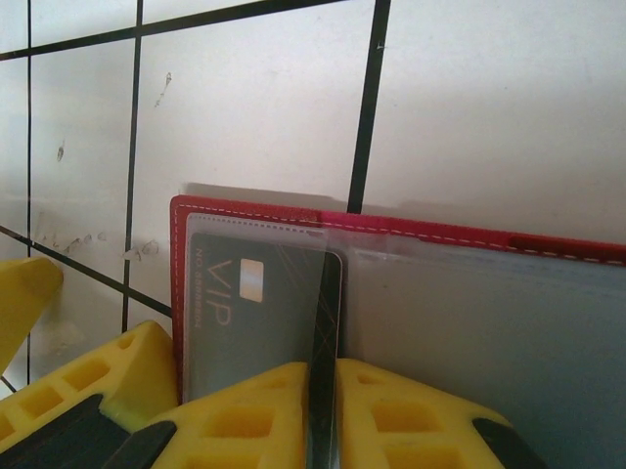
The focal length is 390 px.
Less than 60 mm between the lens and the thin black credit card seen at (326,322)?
No

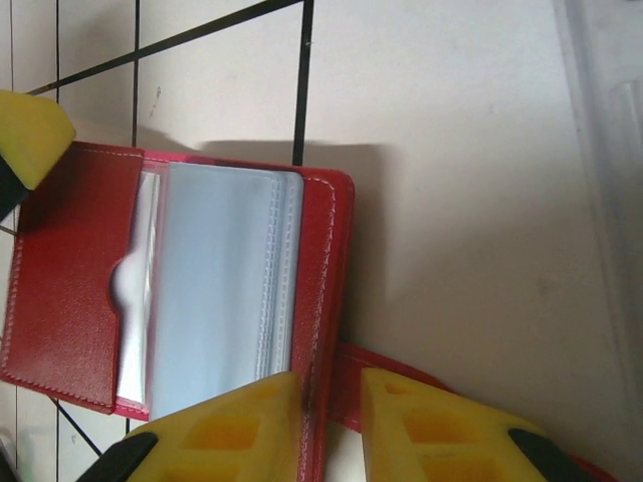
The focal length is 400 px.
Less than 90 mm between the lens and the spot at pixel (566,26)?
Yes

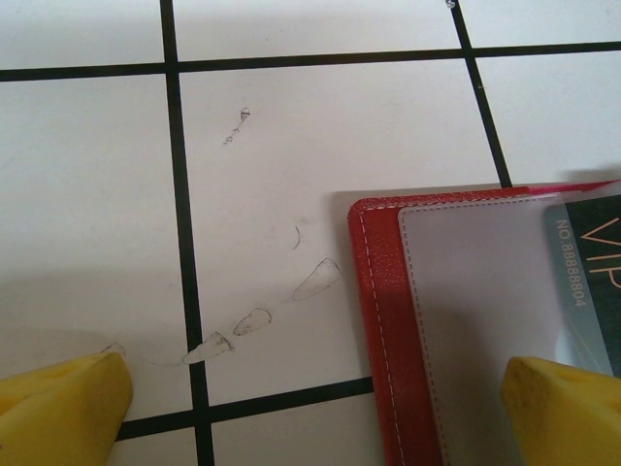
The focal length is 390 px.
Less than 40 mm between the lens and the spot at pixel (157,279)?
No

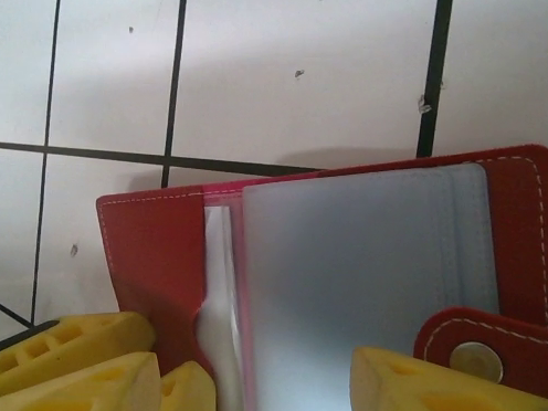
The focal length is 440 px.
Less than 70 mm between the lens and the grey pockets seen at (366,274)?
No

